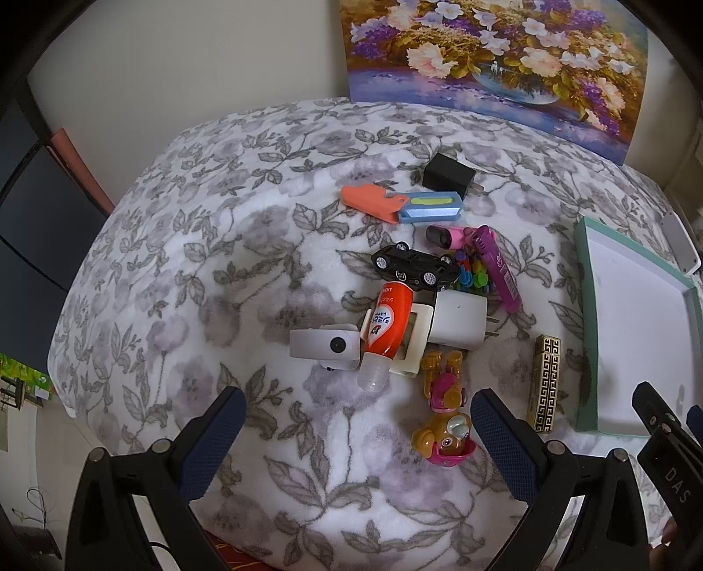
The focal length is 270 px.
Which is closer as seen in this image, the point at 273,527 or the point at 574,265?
the point at 273,527

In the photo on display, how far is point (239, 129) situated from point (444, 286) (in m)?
0.51

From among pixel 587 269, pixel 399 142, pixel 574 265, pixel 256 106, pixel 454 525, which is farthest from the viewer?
pixel 256 106

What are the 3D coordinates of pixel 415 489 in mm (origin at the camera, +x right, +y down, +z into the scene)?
(44, 133, 164)

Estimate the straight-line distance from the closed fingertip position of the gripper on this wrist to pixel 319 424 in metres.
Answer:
0.09

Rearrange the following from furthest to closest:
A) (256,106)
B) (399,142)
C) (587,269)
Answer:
(256,106) > (399,142) > (587,269)

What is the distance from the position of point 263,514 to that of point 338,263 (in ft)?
0.77

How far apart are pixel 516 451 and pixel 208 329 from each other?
10.36 inches

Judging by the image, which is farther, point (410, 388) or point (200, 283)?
point (200, 283)

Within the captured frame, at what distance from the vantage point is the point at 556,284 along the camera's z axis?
0.710ft

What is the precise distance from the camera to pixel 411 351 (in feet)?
0.60

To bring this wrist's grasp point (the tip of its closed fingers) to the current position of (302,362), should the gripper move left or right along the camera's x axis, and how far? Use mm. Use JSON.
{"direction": "left", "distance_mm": 43}

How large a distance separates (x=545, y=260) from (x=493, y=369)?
5.35 inches

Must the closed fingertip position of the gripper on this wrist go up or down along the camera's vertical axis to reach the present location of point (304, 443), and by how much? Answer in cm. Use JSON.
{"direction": "down", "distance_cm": 6.9}

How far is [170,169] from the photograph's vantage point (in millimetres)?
411

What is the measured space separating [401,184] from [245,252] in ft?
0.64

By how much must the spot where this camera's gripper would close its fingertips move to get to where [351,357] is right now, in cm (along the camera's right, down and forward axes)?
(-0.2, -0.5, 3.4)

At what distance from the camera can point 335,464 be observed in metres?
0.18

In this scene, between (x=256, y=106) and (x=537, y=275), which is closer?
(x=537, y=275)

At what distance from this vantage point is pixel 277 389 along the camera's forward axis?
209 mm

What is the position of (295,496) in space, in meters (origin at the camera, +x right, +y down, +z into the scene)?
(-0.047, 0.145, 0.170)

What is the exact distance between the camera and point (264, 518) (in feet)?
0.53

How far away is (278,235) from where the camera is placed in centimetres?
27.6

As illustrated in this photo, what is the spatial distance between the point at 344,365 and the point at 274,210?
0.672ft

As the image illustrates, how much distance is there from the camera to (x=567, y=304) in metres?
0.21

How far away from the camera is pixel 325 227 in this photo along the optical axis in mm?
273

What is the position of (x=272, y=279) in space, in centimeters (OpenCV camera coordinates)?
(-8.1, -2.9, 25.4)
